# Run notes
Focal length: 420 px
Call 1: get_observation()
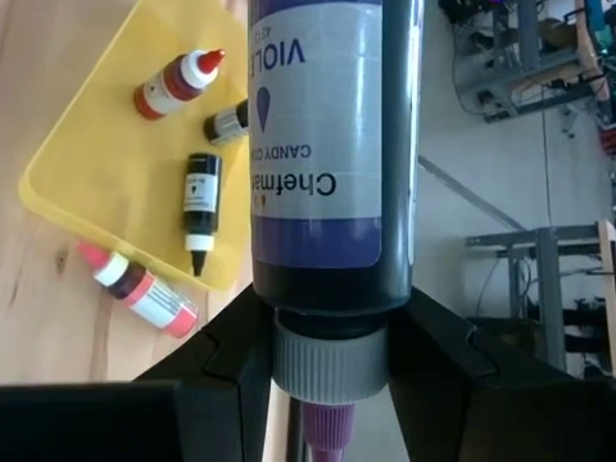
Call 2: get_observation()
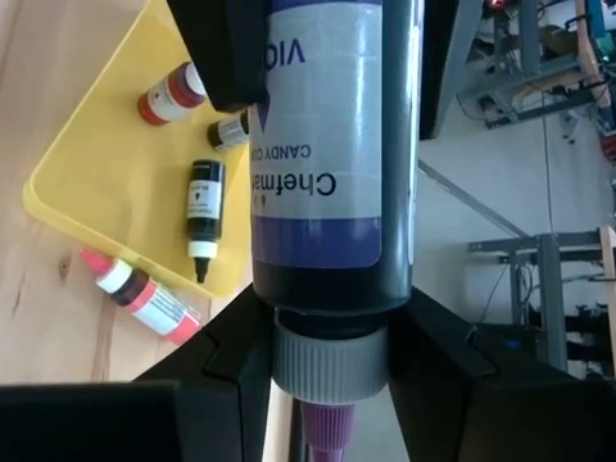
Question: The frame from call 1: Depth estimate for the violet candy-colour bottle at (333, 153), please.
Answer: approximately 2.9 inches

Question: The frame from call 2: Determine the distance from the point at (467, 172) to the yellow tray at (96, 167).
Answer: approximately 120.6 inches

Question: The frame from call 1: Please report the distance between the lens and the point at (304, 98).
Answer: approximately 2.9 inches

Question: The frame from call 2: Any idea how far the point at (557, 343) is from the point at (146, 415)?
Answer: approximately 110.7 inches

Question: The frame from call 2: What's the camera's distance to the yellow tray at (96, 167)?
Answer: approximately 14.2 inches

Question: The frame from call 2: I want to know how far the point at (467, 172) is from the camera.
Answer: approximately 121.5 inches

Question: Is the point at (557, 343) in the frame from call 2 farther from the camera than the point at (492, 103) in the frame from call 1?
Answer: no

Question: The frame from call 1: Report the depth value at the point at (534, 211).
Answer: approximately 161.4 inches

